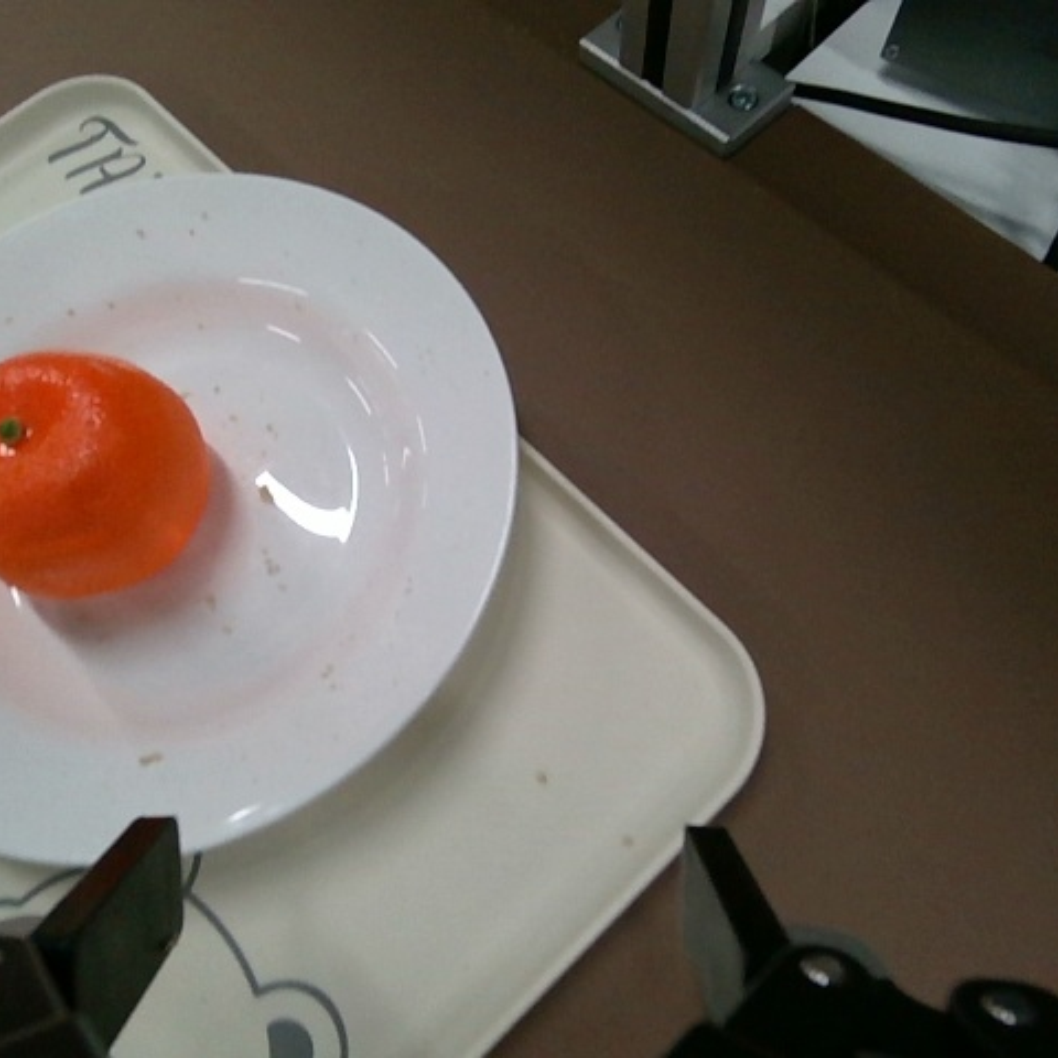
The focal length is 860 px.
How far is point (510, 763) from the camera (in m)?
0.252
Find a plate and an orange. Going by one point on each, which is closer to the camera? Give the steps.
Plate: pixel (208, 695), depth ~ 26.6 cm
Orange: pixel (71, 461), depth ~ 23.1 cm
Compare the depths: 23.1 < 26.6
Answer: orange
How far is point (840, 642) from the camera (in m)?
0.261
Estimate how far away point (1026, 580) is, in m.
0.263
